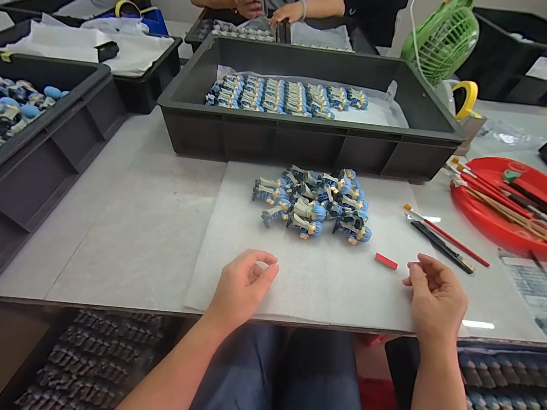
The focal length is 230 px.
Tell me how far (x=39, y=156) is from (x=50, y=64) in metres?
0.317

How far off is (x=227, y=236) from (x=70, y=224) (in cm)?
26.3

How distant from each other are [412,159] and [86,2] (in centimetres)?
146.7

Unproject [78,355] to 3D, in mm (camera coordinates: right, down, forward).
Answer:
(-709, 548, 853)

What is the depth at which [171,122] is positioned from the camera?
46.8 cm

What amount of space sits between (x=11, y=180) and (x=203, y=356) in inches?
14.05

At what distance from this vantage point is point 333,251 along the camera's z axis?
0.406 meters

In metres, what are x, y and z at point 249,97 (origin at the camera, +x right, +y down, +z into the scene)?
(-0.068, -0.302, 0.655)

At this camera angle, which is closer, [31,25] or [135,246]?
[135,246]

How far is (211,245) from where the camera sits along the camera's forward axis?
38.5cm

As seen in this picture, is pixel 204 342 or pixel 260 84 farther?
pixel 260 84

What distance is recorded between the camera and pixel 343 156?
0.494 m

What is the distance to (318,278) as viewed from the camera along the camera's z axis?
0.374 m

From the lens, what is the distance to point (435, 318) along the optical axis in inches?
11.92

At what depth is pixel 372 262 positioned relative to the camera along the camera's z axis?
0.397 metres

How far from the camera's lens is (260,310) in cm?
32.8

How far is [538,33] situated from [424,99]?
91.8 centimetres

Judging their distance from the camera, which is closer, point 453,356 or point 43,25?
point 453,356

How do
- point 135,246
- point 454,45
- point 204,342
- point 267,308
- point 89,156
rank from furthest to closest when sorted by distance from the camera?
point 454,45 > point 89,156 > point 135,246 > point 267,308 > point 204,342

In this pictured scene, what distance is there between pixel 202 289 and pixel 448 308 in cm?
33.5

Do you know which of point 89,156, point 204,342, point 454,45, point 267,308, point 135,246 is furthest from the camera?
point 454,45

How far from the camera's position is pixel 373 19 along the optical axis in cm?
128.9

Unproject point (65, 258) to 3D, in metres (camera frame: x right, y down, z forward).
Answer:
(-0.318, 0.082, 0.358)
